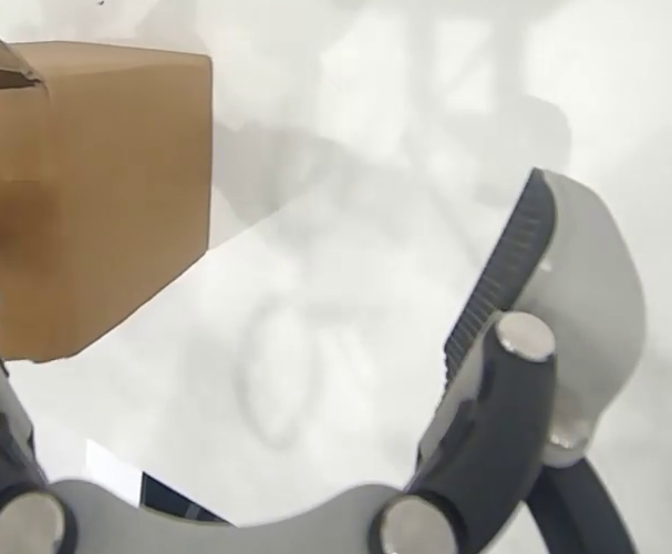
Q1. Does the camera see the surface at column 359, row 209 from a shorter distance than the surface at column 546, row 17? (yes/no)
A1. No.

Q2. From the camera's point of view, is the surface at column 411, row 110 more than 3 in away? (yes/no)
A2. Yes.

Q3. How far into the scene is the surface at column 547, row 267, counting from the camera in inches? Use a full sentence.
A3. The distance between the lens and the surface at column 547, row 267 is 3 in.

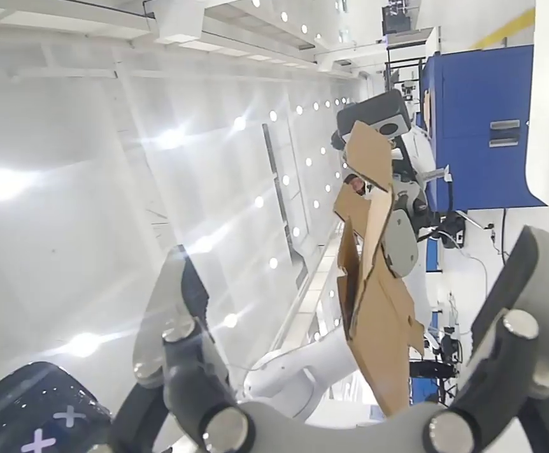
Q4. Does the camera see the surface at column 513, row 347 from a shorter distance than the surface at column 482, row 163? (yes/no)
A4. Yes.

Q5. From the camera's point of view, is the surface at column 12, row 203 more than 71 in away? (yes/no)
A5. Yes.

Q6. How far into the scene is the surface at column 508, row 186, counting from the camera in inches? Use a full sentence.
A6. The distance between the lens and the surface at column 508, row 186 is 40 in.

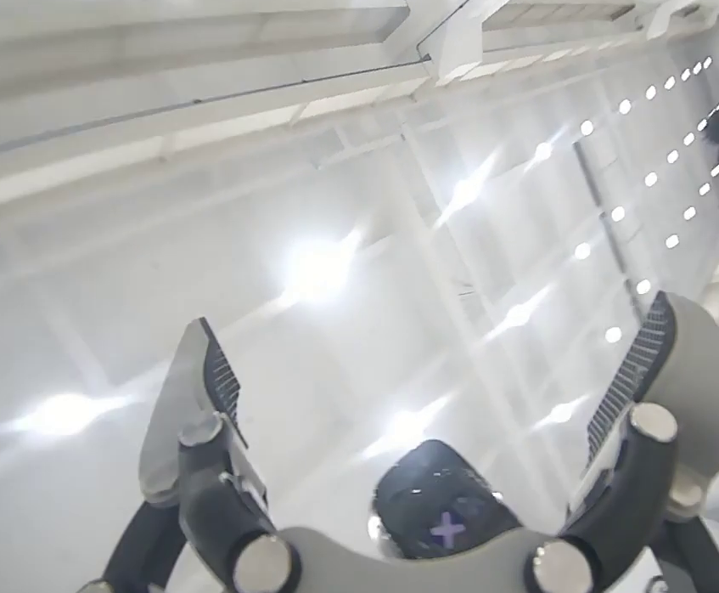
Q7. Does the camera see the surface at column 257, row 412 from a shorter distance than the surface at column 713, row 400? (yes/no)
A7. No.

Q8. From the camera's point of view, is the surface at column 634, row 262 more than 100 in away? (yes/no)
A8. Yes.

Q9. How far into the scene is the surface at column 454, row 494, counting from the camera in inches? Use a full sentence.
A9. The distance between the lens and the surface at column 454, row 494 is 21 in.

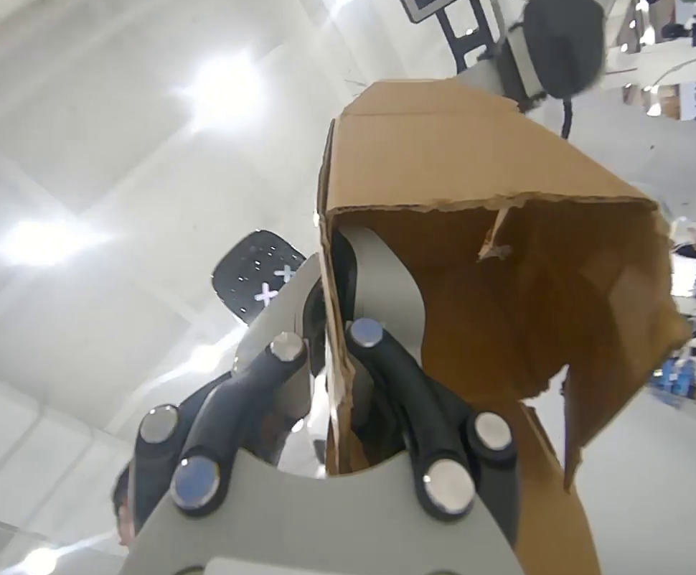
Q10. Does the camera see the surface at column 448, row 169 from a shorter distance than the surface at column 211, row 303? (yes/no)
A10. Yes.

Q11. From the camera's point of view, is the surface at column 383, row 474 more than 5.2 in away? (yes/no)
A11. No.

Q12. How far into the scene is the surface at column 181, row 344, counting from the camera in inches? Use a full sentence.
A12. The distance between the lens and the surface at column 181, row 344 is 153 in.

